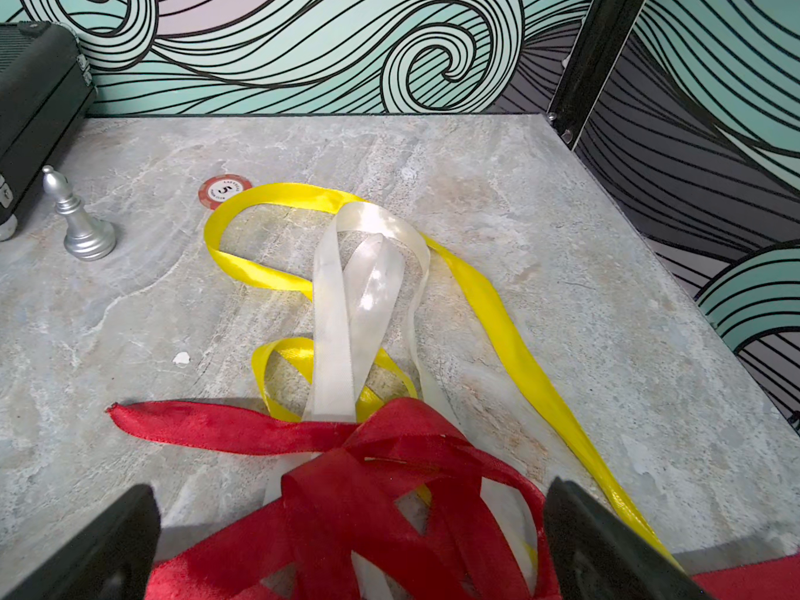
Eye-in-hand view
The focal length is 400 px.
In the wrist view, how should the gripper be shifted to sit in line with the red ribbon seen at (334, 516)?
left 4 mm, then down 53 mm

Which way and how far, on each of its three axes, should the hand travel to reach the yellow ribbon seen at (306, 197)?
left 30 mm, then up 5 mm, then forward 235 mm

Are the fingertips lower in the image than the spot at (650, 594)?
no

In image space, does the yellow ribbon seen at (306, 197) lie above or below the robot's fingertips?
above

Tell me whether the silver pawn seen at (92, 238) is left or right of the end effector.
left

